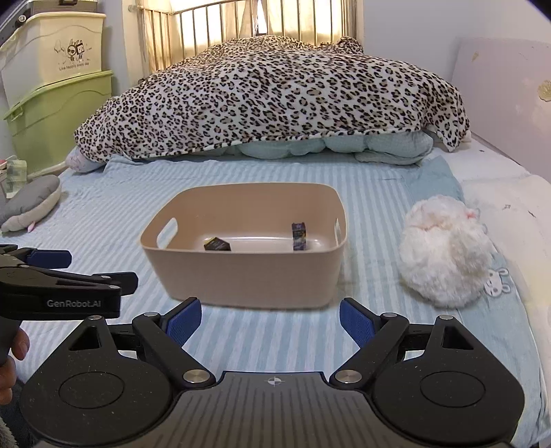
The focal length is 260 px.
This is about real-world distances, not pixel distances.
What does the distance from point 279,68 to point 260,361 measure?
79.9 cm

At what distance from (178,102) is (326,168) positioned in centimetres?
56.3

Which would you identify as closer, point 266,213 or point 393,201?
point 266,213

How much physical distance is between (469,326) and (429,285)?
0.353 feet

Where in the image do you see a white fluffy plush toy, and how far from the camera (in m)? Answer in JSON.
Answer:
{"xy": [444, 251], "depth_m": 0.327}

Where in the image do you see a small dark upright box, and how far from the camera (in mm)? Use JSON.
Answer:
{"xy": [298, 236], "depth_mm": 449}

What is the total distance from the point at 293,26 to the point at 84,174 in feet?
5.68

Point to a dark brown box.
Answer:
(216,244)

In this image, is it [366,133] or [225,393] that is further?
[366,133]

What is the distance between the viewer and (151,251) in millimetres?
316

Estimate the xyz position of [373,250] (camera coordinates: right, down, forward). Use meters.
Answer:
(0.182, 0.017, 0.452)

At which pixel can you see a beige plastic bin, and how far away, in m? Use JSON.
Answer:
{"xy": [240, 275], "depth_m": 0.318}

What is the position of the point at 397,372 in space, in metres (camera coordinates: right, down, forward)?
(0.032, 0.034, 0.056)

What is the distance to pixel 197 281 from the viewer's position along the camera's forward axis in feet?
1.11

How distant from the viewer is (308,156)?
0.85 metres

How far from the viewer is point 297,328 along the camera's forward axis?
0.34 metres

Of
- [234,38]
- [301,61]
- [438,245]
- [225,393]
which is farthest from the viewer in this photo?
[234,38]

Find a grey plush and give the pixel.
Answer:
(31, 203)

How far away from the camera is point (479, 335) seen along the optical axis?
0.29 metres

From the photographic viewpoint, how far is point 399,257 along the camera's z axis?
359 millimetres

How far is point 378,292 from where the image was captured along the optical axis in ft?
1.23

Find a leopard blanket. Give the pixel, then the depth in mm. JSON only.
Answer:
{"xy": [271, 96], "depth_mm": 694}

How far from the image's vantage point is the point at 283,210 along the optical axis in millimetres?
475
